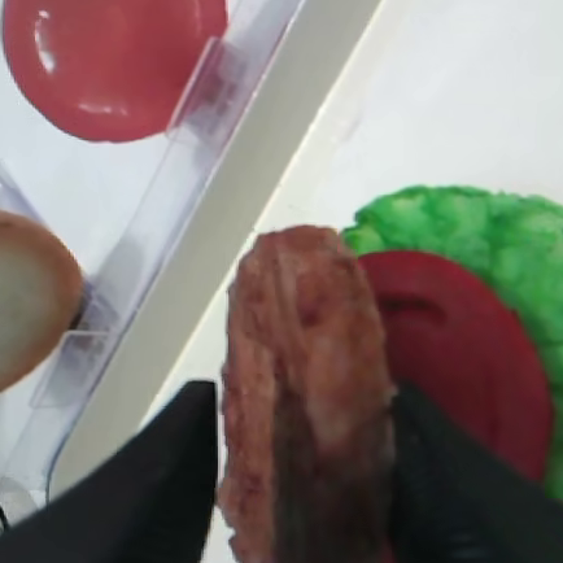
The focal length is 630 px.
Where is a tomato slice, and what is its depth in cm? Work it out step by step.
Position in the image: (104, 68)
Endpoints: (11, 70), (192, 70)
Size in the image = 192 - 11 = 181 px
Physical size ≈ 6.1 cm
Depth = focal length * physical size / size in the image = 630 * 6.1 / 181 = 21.2 cm
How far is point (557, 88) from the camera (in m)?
0.17
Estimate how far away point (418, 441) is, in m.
0.09
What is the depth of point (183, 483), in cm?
9.2
